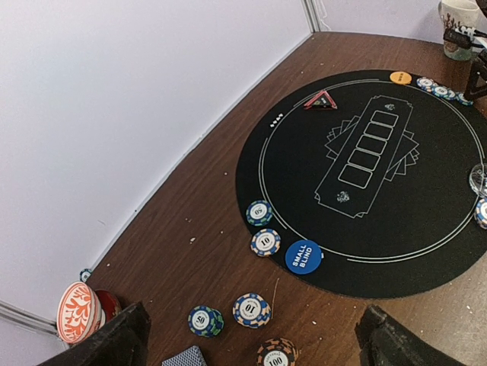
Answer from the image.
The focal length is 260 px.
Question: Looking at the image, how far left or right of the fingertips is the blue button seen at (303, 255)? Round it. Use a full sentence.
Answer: Measured left/right from the fingertips, the blue button seen at (303, 255) sits 0.07 m right.

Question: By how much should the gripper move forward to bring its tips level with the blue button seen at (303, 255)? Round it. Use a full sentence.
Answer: Measured along the approach axis, the fingertips are short of the blue button seen at (303, 255) by 0.20 m.

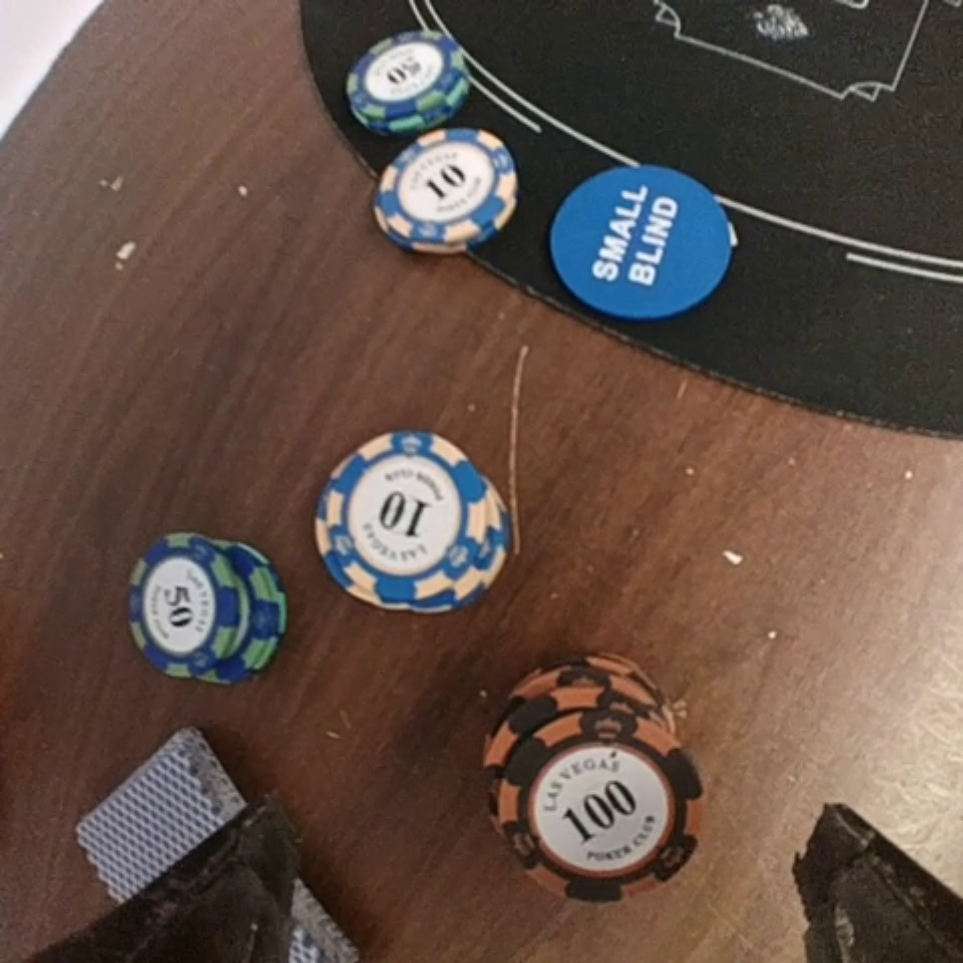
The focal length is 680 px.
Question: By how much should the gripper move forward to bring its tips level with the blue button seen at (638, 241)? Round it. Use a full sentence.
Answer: Measured along the approach axis, the fingertips are short of the blue button seen at (638, 241) by 0.12 m.

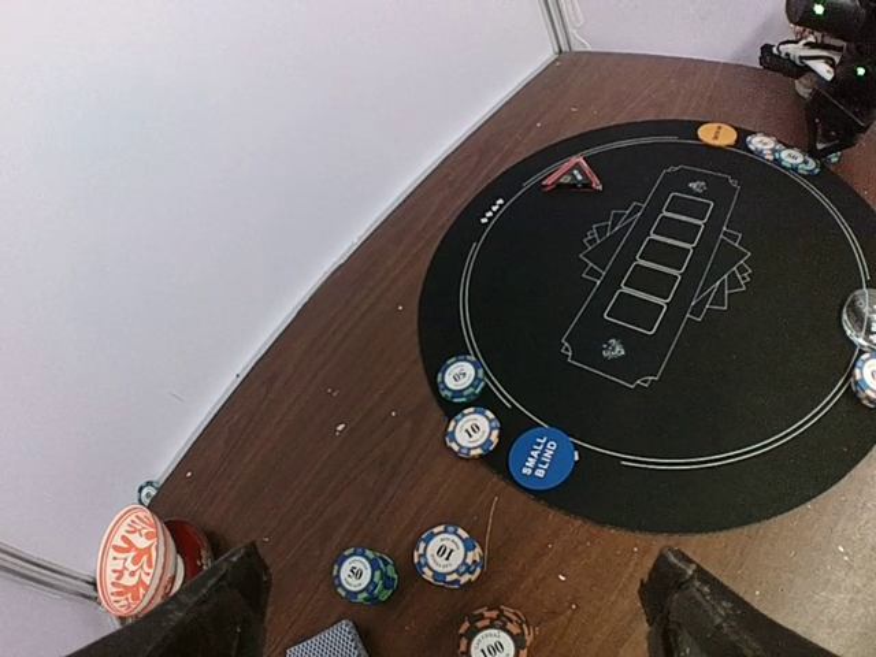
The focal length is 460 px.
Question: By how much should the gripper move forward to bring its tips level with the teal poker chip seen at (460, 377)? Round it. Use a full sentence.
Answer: Measured along the approach axis, the fingertips are short of the teal poker chip seen at (460, 377) by 0.27 m.

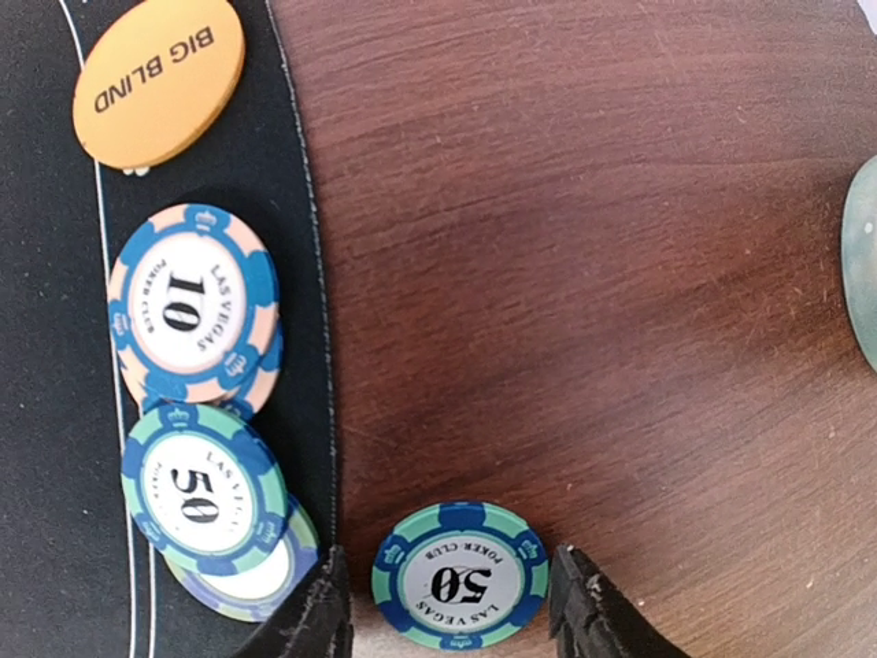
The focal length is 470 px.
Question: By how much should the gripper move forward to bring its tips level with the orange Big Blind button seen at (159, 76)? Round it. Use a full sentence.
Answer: Measured along the approach axis, the fingertips are short of the orange Big Blind button seen at (159, 76) by 0.04 m.

